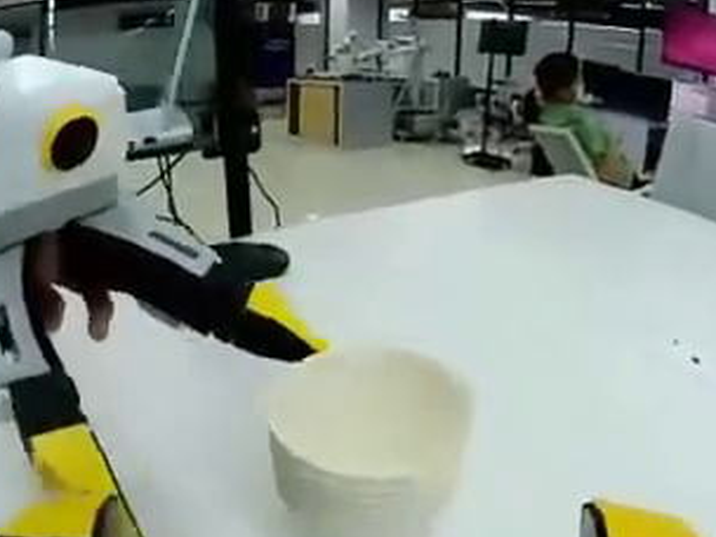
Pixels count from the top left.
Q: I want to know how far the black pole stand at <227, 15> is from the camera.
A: 0.574 meters
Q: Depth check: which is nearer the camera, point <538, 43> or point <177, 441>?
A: point <177, 441>
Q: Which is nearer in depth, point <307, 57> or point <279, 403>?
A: point <279, 403>
